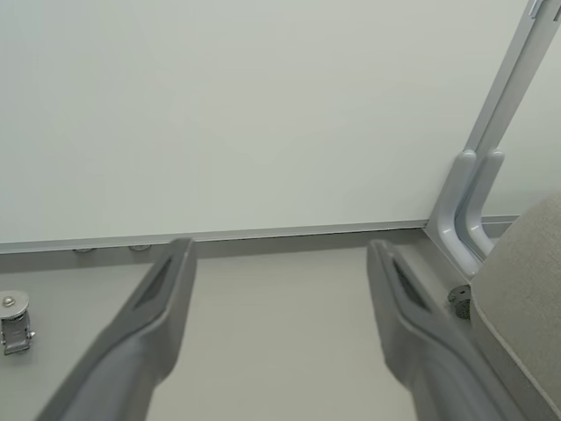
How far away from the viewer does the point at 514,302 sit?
0.565 meters

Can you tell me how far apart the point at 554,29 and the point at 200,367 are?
76.0 centimetres

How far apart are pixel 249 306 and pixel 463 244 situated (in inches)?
17.98

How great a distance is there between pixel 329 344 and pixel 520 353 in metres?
0.265

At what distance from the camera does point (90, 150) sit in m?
0.584

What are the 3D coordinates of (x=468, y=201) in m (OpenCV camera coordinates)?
(0.373, -0.018, 0.854)

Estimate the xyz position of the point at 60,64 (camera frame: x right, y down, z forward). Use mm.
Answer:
(-264, -176, 511)

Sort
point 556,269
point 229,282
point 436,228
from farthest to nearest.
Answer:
1. point 436,228
2. point 229,282
3. point 556,269

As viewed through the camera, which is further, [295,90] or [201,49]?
[295,90]

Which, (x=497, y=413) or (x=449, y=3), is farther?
(x=449, y=3)

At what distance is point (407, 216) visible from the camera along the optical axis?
0.847m

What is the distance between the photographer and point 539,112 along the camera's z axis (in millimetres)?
787

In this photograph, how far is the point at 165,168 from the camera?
63.3 centimetres

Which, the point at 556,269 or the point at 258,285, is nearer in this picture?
the point at 556,269

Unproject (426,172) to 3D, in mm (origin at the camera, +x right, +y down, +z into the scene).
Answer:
(268, -69, 792)

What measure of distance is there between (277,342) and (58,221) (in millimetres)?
383

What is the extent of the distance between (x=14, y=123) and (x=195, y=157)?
0.238 m

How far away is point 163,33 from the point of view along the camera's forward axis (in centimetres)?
52.7

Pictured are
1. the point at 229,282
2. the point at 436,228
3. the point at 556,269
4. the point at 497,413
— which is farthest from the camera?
the point at 436,228

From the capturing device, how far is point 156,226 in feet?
2.259

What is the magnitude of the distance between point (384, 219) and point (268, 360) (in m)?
0.363

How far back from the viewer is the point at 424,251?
0.887m

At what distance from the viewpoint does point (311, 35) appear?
58.3cm
